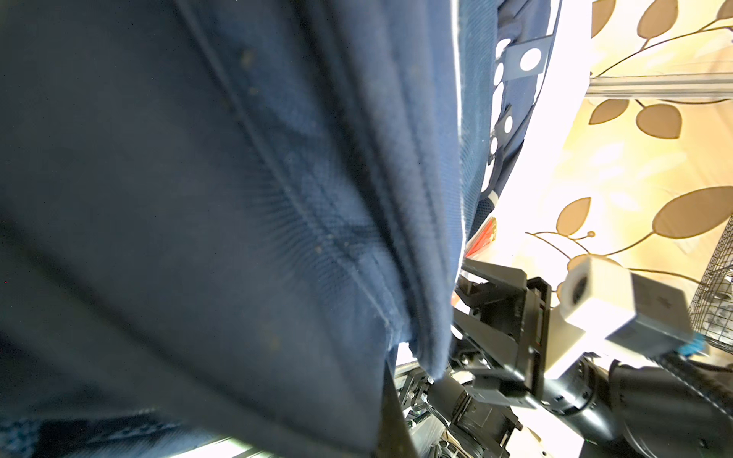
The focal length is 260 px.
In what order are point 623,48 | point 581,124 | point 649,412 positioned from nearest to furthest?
1. point 649,412
2. point 623,48
3. point 581,124

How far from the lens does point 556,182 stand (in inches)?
28.02

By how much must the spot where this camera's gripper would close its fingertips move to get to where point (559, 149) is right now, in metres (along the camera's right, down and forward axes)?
(0.492, -0.240, 0.555)

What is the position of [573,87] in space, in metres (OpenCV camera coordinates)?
(0.470, -0.299, 0.577)

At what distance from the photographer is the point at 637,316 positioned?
5.49 inches

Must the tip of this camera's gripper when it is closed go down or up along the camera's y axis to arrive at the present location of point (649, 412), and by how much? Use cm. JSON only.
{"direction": "down", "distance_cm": 6.8}

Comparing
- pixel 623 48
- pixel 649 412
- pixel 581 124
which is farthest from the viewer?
pixel 581 124

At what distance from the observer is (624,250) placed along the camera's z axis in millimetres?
599

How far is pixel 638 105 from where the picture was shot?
0.637 m

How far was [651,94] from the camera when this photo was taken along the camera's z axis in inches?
24.25

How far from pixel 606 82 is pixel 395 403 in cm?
94.4

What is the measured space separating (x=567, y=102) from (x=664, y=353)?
0.617 m

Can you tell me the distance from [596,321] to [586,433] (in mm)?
118

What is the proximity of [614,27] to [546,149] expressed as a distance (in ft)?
0.870

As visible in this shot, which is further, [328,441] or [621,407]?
[621,407]

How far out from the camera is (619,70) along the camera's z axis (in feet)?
2.060

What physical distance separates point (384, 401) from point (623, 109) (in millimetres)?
938

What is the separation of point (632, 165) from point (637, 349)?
0.708 m

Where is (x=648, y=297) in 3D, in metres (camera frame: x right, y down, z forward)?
(0.157, 0.036, 0.142)

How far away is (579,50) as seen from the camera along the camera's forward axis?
52.5cm

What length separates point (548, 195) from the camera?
0.718 m

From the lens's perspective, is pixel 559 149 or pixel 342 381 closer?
pixel 342 381

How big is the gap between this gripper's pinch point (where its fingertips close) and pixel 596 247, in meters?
0.782

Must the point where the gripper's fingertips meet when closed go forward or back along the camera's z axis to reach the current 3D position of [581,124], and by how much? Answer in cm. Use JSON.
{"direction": "forward", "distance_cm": 60.9}

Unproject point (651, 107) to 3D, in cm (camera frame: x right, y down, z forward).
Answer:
(69.5, -27.6, 62.1)

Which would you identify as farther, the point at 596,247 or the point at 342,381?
the point at 596,247

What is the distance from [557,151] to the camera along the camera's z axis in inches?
25.54
